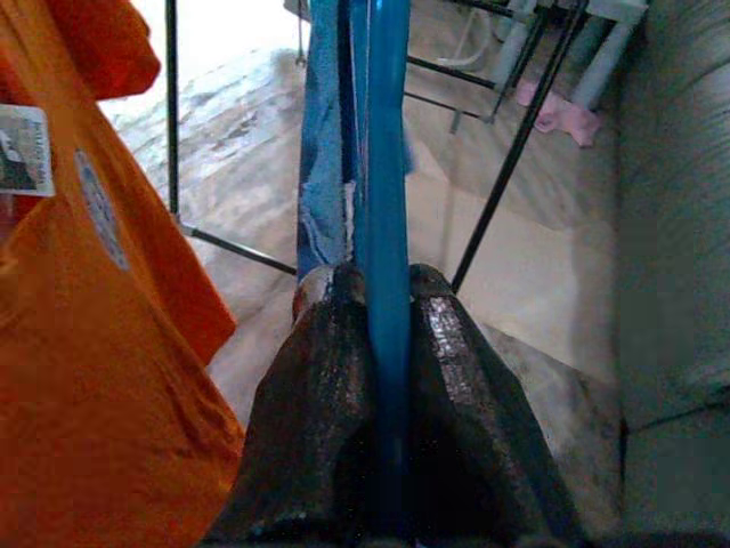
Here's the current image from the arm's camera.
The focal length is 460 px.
**If I'm looking through this camera, how far away is the spot at pixel [267, 66], in cm? Reply in plain English.**
Around 128.4 cm.

**Does the spot at pixel [374, 395] sit beyond the 4.9 cm mark from the camera?**
yes

**Let me know the depth of the spot at pixel [567, 438]. [cm] Reply in plain English.**
Its depth is about 83.5 cm.

